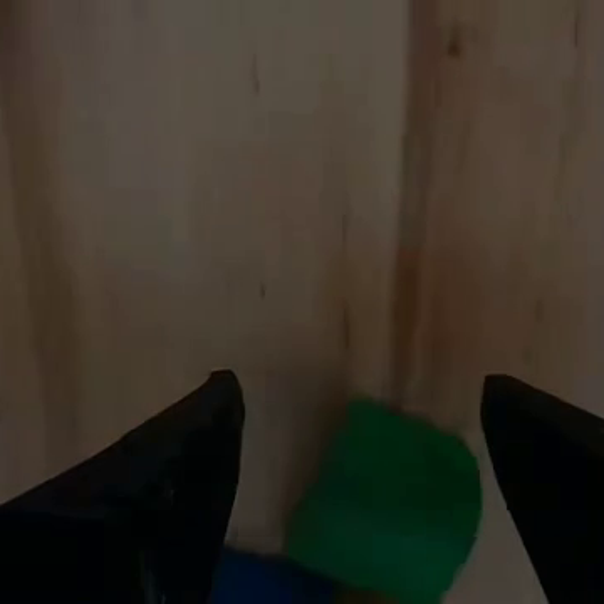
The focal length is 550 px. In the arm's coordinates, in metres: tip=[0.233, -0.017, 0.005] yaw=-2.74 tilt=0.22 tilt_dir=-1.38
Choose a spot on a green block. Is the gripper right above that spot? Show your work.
Green block: pixel (388, 514)
Where the gripper would land: (370, 397)
Offset right in the image ≈ 0.002 m
Offset up in the image ≈ -0.018 m
Image right, in the arm's axes = (cos(yaw), sin(yaw)) = (cos(-2.74), sin(-2.74)) = (-0.920, -0.391)
Image up, in the arm's axes = (-sin(yaw), cos(yaw)) = (0.391, -0.920)
Move = offset right × image right + offset up × image up = 0.002 × (-0.920, -0.391) + (-0.018) × (0.391, -0.920) = (-0.009, 0.016) m
Goal = tip + move = (0.233, -0.017) + (-0.009, 0.016) = (0.224, -0.001) m
Length of the move = √((-0.009)² + 0.016²) = 0.018 m
Lined up (within 0.02 m)? 0.018 < 0.02, so yes
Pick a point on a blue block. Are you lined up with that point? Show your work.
Blue block: pixel (260, 581)
Where the gripper would land: (370, 397)
Offset right in the image ≈ -0.024 m
Offset up in the image ≈ -0.041 m
Image right, in the arm's axes = (cos(yaw), sin(yaw)) = (cos(-2.74), sin(-2.74)) = (-0.920, -0.391)
Image up, in the arm's axes = (-sin(yaw), cos(yaw)) = (0.391, -0.920)
Move = offset right × image right + offset up × image up = -0.024 × (-0.920, -0.391) + (-0.041) × (0.391, -0.920) = (0.006, 0.047) m
Goal = tip + move = (0.233, -0.017) + (0.006, 0.047) = (0.239, 0.030) m
Length of the move = √(0.006² + 0.047²) = 0.047 m
Lined up (within 0.02 m)? 0.047 ≥ 0.02, so no
